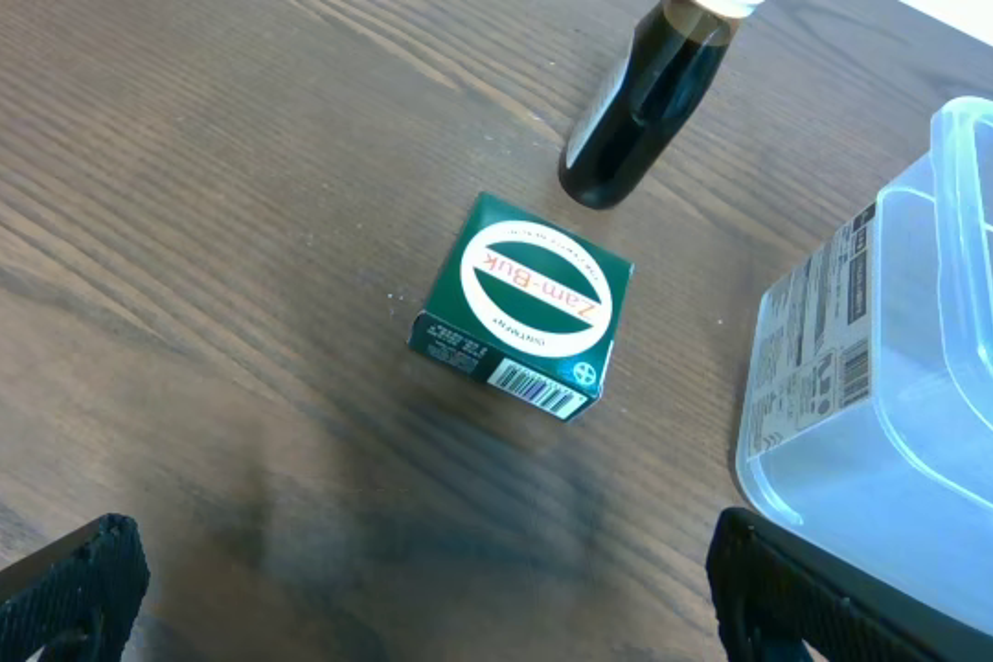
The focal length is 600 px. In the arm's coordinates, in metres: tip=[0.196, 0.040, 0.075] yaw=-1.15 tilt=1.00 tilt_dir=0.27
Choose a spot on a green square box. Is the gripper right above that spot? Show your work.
Green square box: pixel (528, 306)
Where the gripper would land: (334, 602)
Gap right in the picture ~ 0.056 m
Gap up in the picture ~ 0.091 m
Picture right, in the arm's axes = (cos(yaw), sin(yaw)) = (cos(-1.15), sin(-1.15)) = (0.408, -0.913)
Picture up, in the arm's axes = (-sin(yaw), cos(yaw)) = (0.913, 0.408)
Move = gap right * picture right + gap up * picture up = 0.056 * (0.408, -0.913) + 0.091 * (0.913, 0.408) = (0.106, -0.014) m
Goal = tip + move = (0.196, 0.040) + (0.106, -0.014) = (0.302, 0.026) m
Length of the move = sqrt(0.106**2 + (-0.014)**2) = 0.107 m
Lined up (within 0.02 m)? 0.107 >= 0.02, so no
